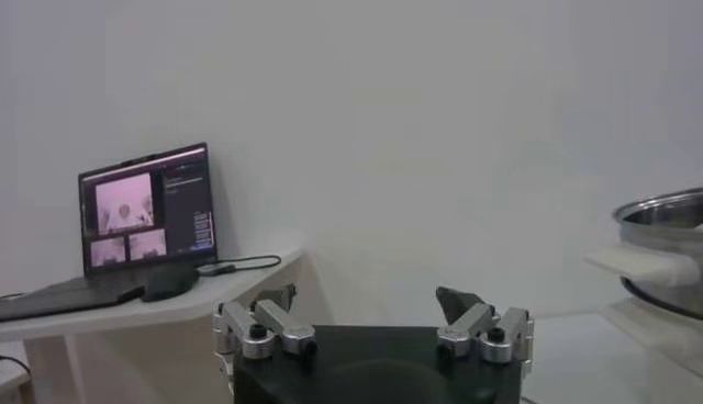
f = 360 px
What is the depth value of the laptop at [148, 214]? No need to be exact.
81 cm
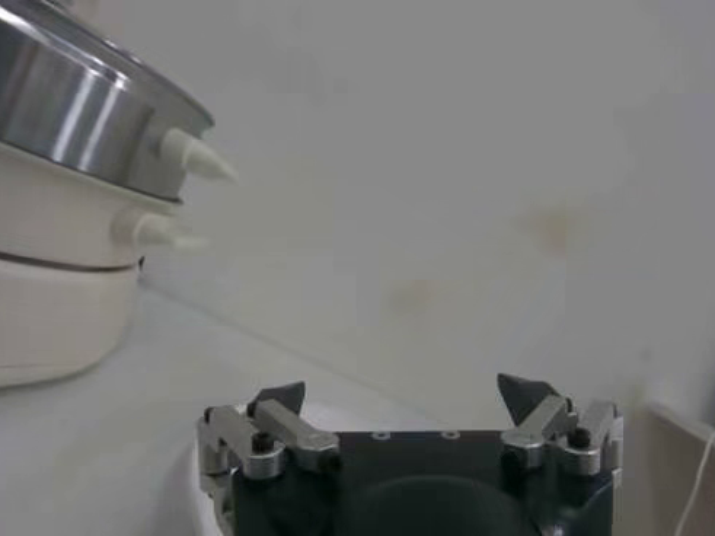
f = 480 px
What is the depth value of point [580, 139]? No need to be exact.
69 cm
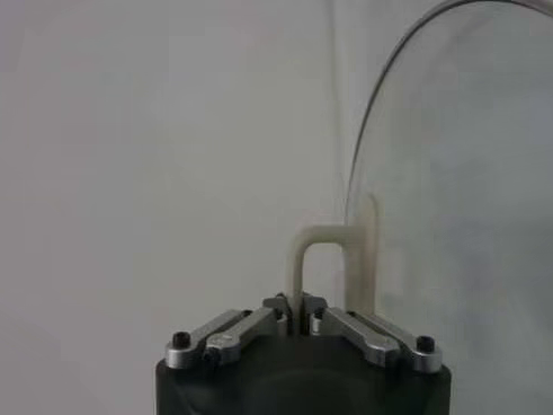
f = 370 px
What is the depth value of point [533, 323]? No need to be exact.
19 cm
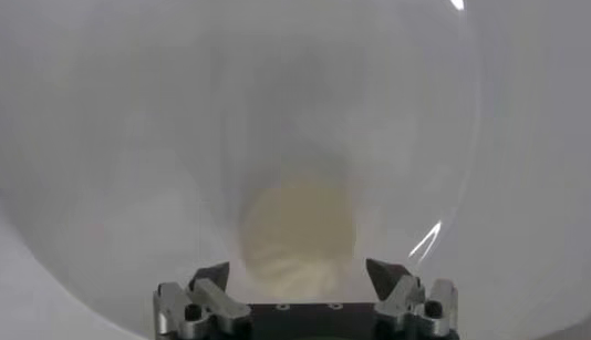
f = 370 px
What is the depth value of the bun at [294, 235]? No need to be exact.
26 cm
